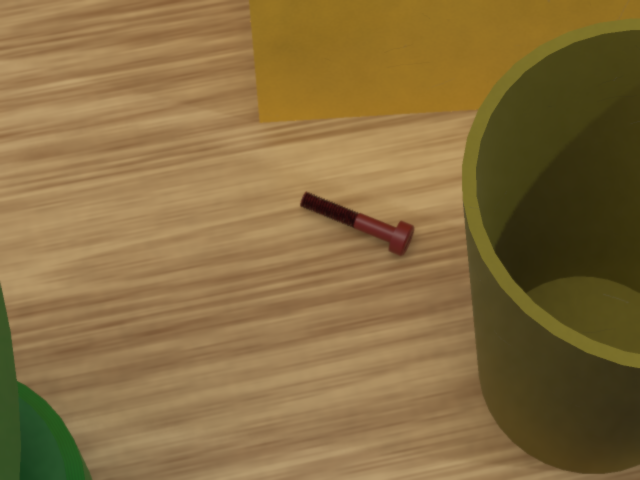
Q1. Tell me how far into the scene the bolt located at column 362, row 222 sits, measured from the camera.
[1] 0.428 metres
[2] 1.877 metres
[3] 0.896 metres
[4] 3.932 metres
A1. 1

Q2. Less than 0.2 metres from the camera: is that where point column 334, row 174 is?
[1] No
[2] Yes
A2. 1

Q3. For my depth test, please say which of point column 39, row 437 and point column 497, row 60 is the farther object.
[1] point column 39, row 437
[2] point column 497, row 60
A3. 2

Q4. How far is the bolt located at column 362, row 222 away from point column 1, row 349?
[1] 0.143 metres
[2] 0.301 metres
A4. 1

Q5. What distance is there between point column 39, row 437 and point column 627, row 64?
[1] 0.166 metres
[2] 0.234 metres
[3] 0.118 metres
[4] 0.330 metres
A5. 1

